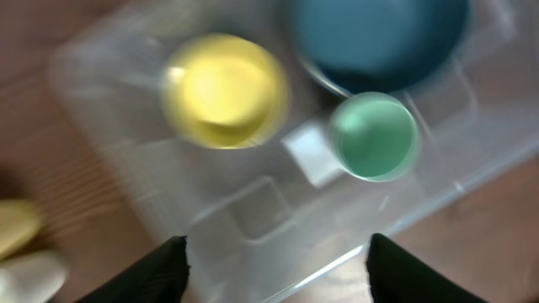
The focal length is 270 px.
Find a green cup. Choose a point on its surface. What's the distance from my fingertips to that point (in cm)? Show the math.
Where the fingertips would meet: pixel (269, 249), depth ≈ 9.5 cm
Green cup: pixel (375, 138), depth ≈ 29.8 cm
Ahead = object depth - fingertip depth = 29.8 - 9.5 = 20.3 cm
Right of the fingertips ≈ 11.4 cm
Down from the fingertips ≈ -4.9 cm
Straight-line distance = sqrt(ahead^2 + right^2 + down^2) = sqrt(20.3^2 + 11.4^2 + (-4.9)^2) = 23.8 cm
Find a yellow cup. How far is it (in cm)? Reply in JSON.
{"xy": [225, 102], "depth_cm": 32.4}
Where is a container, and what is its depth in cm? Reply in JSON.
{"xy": [274, 227], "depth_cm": 37.0}
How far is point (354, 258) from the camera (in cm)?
36.8
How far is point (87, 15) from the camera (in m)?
0.371
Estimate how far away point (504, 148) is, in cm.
35.6
